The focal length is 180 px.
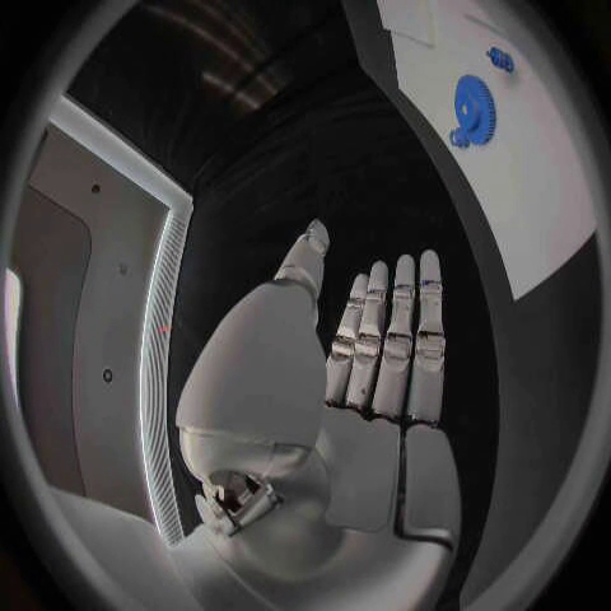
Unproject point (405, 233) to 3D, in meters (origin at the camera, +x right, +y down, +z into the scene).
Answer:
(0.364, -0.215, 0.565)

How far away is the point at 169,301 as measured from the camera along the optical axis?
47.96 inches

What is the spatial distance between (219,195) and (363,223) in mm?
1252

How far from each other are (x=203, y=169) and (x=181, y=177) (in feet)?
0.817

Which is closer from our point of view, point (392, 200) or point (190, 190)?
point (392, 200)

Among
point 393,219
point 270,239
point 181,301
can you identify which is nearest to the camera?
point 393,219

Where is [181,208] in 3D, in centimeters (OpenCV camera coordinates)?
(-127.6, -78.9, 136.5)

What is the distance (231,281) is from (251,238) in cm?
22.8

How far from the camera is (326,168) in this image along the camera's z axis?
0.797 m

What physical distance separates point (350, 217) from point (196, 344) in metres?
1.068

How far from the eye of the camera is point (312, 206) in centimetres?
78.1

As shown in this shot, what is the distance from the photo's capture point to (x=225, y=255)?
1001mm

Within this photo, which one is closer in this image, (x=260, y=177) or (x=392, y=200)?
(x=392, y=200)

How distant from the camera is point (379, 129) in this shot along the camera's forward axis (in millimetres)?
702

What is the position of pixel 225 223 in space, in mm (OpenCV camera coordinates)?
(-579, -465, 1092)

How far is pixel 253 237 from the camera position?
2.998 feet

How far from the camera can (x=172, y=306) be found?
4.044ft

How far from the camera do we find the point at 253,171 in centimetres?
109.6

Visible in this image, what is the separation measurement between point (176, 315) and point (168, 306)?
128 mm

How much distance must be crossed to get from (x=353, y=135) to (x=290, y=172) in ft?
1.318

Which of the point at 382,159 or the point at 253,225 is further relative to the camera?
the point at 253,225

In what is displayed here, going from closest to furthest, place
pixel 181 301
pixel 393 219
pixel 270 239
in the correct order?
1. pixel 393 219
2. pixel 270 239
3. pixel 181 301

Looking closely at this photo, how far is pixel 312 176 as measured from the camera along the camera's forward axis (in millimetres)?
826
